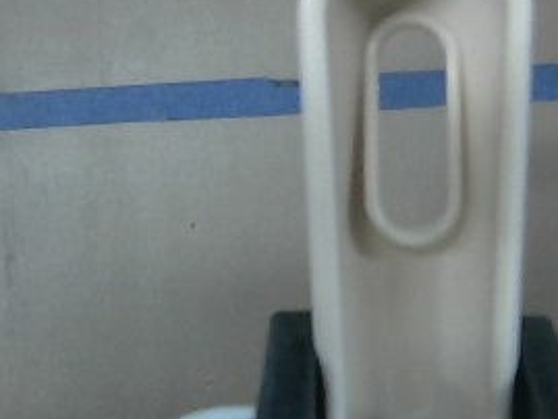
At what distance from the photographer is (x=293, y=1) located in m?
0.252

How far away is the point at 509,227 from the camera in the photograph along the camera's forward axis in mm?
147

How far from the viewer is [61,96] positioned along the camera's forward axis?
25.7 cm

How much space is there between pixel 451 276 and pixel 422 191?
86 mm

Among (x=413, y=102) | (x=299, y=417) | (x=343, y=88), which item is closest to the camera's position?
(x=299, y=417)

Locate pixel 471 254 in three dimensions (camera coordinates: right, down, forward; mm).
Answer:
(32, 7, 157)

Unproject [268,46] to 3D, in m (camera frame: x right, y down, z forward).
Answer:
(-0.003, -0.043, 0.252)

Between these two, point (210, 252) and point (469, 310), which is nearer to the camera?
point (469, 310)

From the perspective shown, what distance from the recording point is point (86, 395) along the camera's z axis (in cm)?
25.2

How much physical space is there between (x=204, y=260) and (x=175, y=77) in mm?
49

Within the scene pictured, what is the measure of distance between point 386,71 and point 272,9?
0.114ft

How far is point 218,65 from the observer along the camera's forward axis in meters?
0.253

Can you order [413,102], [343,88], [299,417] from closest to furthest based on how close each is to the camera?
1. [299,417]
2. [343,88]
3. [413,102]

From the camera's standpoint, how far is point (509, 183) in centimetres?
14.8

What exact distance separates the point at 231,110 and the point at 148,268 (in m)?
0.046

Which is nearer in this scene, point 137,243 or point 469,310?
point 469,310

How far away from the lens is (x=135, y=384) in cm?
25.1

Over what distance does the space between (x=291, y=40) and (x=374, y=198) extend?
102 millimetres

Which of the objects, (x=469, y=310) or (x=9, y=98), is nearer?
(x=469, y=310)

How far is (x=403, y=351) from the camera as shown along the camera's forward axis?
0.534 feet

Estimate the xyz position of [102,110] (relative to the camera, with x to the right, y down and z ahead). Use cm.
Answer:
(-4.6, -2.6, 25.6)

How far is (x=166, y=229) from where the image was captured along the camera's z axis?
25.3 centimetres

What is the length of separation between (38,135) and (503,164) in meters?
0.147
